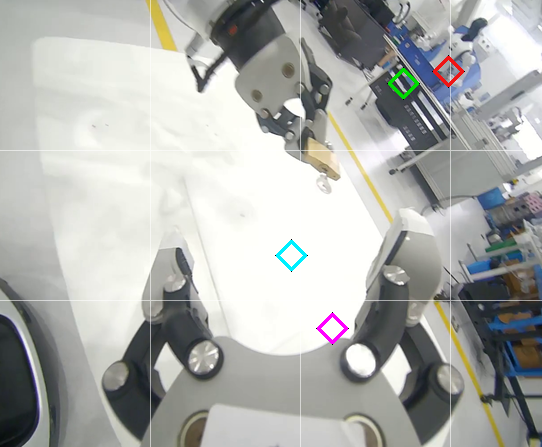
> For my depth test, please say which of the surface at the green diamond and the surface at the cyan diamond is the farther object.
The surface at the green diamond sits farther back.
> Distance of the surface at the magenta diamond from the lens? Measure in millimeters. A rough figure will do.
About 366 millimetres from the camera.
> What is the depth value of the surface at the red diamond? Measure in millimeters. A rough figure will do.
Looks like 2461 millimetres.
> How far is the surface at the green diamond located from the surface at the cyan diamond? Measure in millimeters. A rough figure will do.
My estimate is 3017 millimetres.
